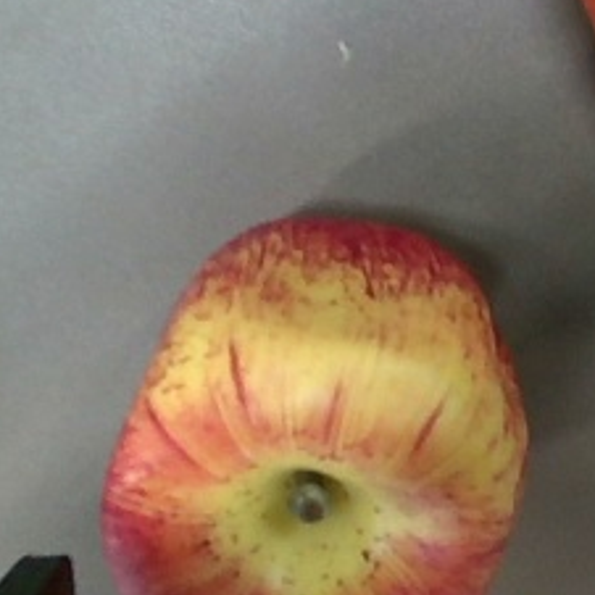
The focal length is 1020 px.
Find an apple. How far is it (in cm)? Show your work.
Position in the image: (314, 454)
Edge pixels: (144, 384), (505, 536)
Size in the image = sqrt((505 - 144)^2 + (536 - 384)^2) = 392 px
Physical size ≈ 5.8 cm
Depth = focal length * physical size / size in the image = 1020 * 5.8 / 392 = 15.1 cm
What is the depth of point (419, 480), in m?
0.146
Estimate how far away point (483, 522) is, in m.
0.150
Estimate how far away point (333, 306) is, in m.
0.153
